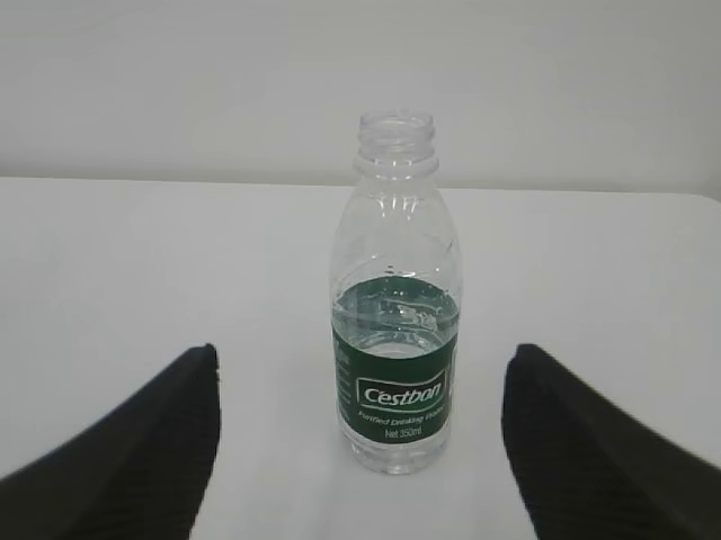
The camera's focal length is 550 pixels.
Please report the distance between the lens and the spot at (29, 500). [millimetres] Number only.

66

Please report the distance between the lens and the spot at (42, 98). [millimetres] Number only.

570

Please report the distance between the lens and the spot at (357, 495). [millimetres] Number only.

272

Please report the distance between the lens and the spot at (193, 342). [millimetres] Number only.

372

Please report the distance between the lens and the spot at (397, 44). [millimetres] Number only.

491

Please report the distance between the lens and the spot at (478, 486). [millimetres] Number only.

273

